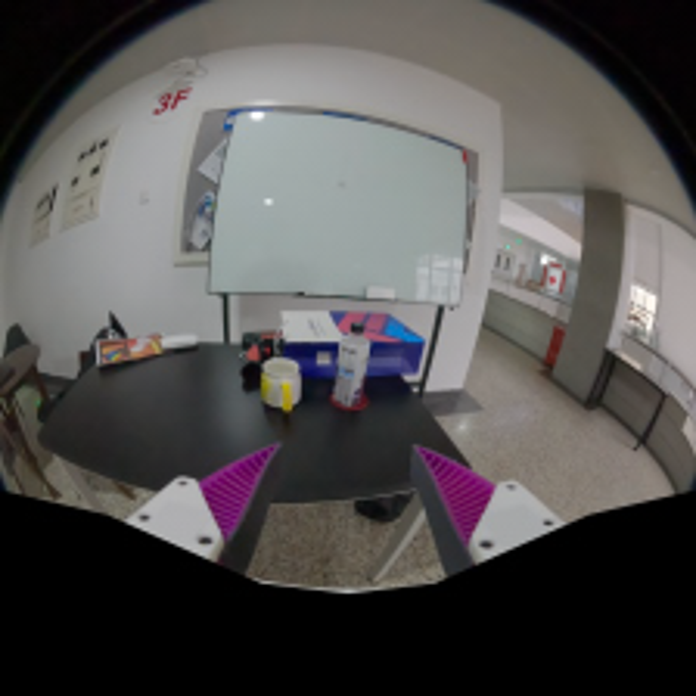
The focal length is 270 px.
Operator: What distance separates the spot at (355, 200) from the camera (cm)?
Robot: Approximately 107.0 centimeters.
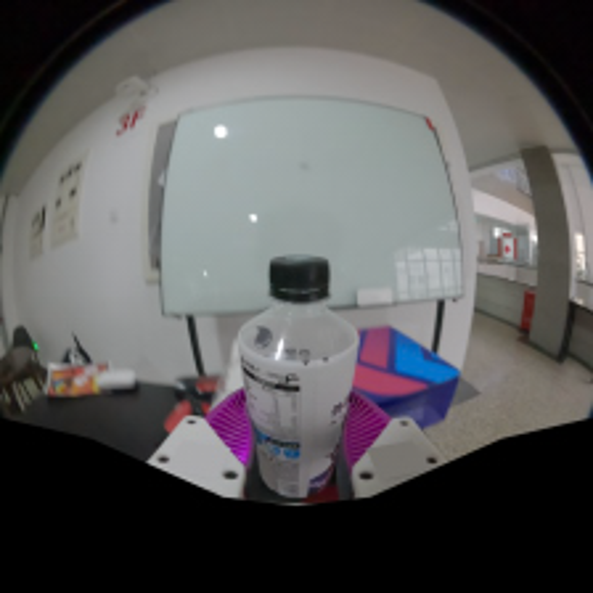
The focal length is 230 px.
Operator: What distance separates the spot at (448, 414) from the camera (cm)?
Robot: Approximately 119.3 centimeters.
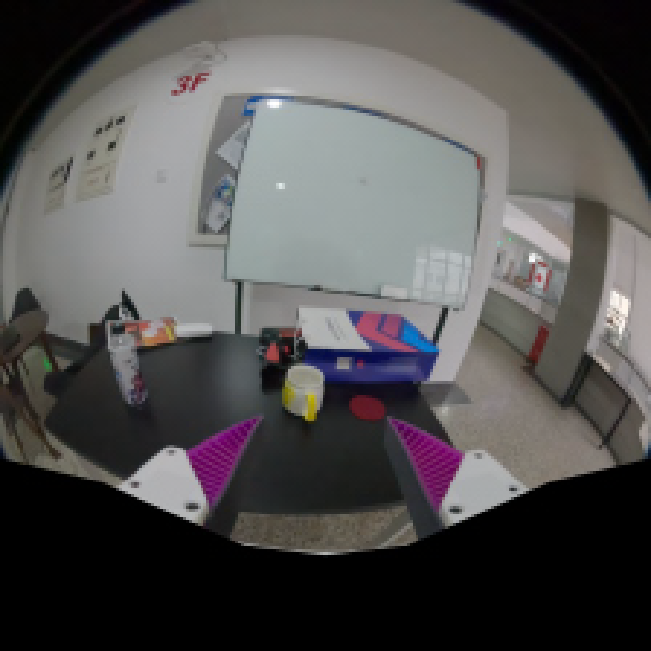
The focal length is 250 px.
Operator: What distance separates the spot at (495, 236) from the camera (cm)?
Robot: Approximately 152.1 centimeters.
